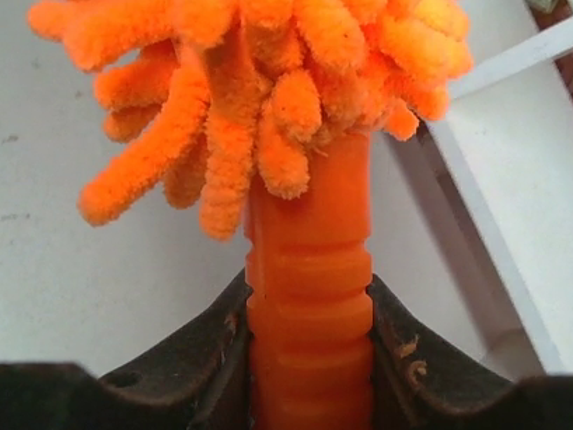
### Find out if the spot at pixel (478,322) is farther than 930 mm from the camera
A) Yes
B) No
B

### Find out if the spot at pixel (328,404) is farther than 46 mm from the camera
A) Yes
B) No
A

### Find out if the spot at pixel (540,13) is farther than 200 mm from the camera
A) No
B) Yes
B

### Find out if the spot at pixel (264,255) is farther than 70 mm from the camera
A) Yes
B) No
A

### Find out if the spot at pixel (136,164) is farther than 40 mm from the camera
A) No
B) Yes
B

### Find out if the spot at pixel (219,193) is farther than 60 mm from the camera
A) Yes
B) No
A

